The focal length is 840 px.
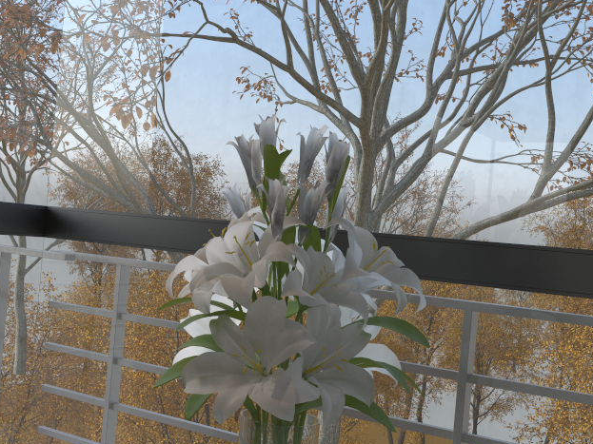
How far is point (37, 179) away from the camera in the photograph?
5129 mm

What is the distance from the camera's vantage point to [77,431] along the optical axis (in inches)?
2195

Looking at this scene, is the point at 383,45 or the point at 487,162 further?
the point at 487,162

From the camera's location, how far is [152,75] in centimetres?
1092

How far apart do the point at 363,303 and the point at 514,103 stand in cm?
257

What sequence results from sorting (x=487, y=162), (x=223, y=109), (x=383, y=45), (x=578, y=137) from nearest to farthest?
(x=223, y=109)
(x=383, y=45)
(x=578, y=137)
(x=487, y=162)

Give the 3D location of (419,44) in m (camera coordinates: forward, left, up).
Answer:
(4.06, -0.58, 0.85)

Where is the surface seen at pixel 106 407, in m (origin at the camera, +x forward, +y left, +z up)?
(6.90, 1.58, -1.54)

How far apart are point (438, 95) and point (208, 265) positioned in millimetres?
18009

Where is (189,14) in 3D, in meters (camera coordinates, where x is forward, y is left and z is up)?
(4.78, 0.61, 1.18)

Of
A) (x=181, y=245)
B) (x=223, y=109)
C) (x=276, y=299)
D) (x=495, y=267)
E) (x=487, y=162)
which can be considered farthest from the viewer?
(x=487, y=162)

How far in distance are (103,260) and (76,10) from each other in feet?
20.9

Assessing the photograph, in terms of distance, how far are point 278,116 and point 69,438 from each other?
395 centimetres

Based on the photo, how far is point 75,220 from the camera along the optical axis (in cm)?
240

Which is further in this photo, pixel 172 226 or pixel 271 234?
pixel 172 226

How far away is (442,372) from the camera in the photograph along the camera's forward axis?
5593mm

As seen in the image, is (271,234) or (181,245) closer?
(271,234)

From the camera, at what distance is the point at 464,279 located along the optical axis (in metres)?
1.79

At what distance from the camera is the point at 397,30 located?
15390 millimetres

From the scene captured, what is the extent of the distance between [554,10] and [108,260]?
10087 millimetres

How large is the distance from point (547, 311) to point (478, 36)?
209 centimetres

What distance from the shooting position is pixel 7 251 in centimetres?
742

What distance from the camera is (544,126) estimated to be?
146 inches
